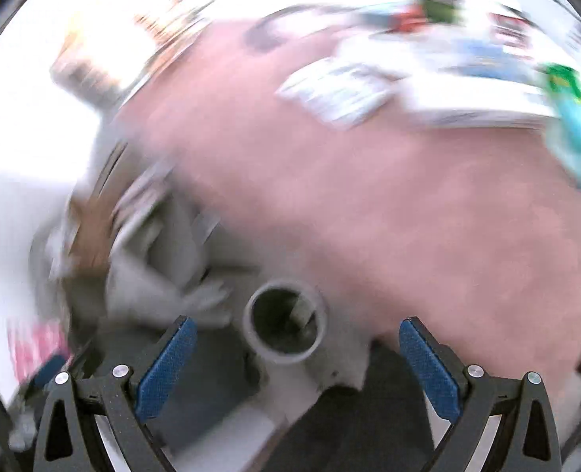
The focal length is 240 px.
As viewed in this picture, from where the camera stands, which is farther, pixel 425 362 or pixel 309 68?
pixel 309 68

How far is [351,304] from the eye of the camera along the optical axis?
221 millimetres

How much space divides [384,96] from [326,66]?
0.285 feet

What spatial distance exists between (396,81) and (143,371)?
1.064ft

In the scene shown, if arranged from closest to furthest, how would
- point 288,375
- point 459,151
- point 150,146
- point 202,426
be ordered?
point 459,151 < point 150,146 < point 202,426 < point 288,375

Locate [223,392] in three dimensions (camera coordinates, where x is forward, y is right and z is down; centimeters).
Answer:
(68.4, -23.1, 52.7)

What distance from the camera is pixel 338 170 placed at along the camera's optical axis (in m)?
0.226

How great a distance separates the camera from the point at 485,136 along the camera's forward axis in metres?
0.183

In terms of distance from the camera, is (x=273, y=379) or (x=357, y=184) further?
(x=273, y=379)

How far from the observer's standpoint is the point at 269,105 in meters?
0.263

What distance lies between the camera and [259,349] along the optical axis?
68.7 centimetres

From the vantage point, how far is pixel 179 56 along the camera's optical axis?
35.9 centimetres

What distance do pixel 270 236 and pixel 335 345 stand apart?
2.482 feet

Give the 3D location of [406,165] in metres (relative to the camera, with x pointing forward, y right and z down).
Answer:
(0.207, 0.109, -0.068)

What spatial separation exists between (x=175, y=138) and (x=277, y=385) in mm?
973

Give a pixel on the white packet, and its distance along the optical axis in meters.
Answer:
(338, 94), 0.237 meters

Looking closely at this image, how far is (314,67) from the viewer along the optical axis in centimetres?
25.5

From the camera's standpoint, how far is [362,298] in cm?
21.3
